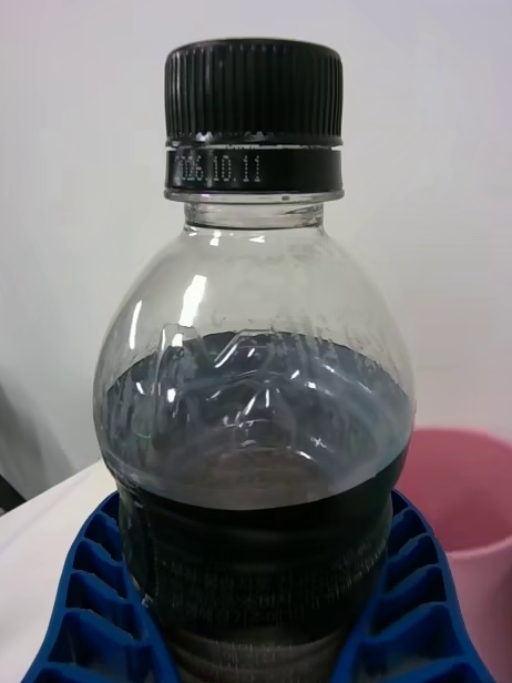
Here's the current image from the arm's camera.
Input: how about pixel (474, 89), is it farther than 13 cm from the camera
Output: yes
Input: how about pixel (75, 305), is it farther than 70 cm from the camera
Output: yes
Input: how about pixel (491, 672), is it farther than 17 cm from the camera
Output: yes
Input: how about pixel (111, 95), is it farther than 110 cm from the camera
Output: no
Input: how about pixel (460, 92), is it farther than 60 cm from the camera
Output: no
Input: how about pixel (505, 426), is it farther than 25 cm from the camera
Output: yes
